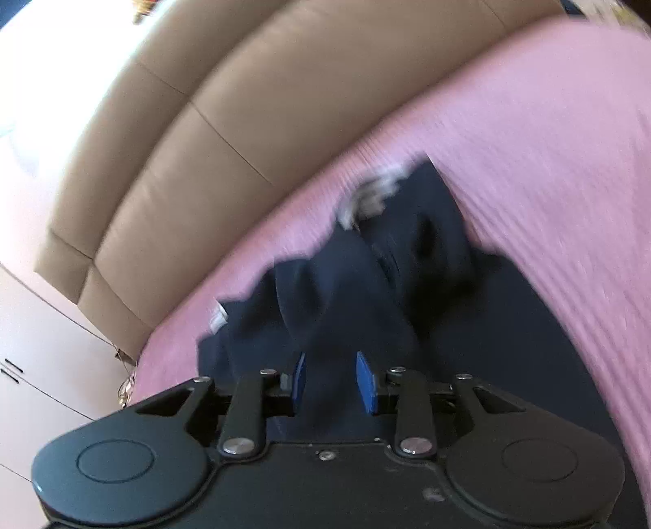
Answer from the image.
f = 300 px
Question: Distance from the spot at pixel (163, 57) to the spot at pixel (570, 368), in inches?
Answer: 33.9 inches

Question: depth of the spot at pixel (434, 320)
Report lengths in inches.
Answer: 10.1 inches

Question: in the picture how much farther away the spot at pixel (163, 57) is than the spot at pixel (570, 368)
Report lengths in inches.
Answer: 12.5 inches

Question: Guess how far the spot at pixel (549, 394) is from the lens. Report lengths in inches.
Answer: 6.2 inches

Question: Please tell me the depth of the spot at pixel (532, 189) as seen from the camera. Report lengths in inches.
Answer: 10.3 inches

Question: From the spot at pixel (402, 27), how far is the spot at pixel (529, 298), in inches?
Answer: 22.8 inches

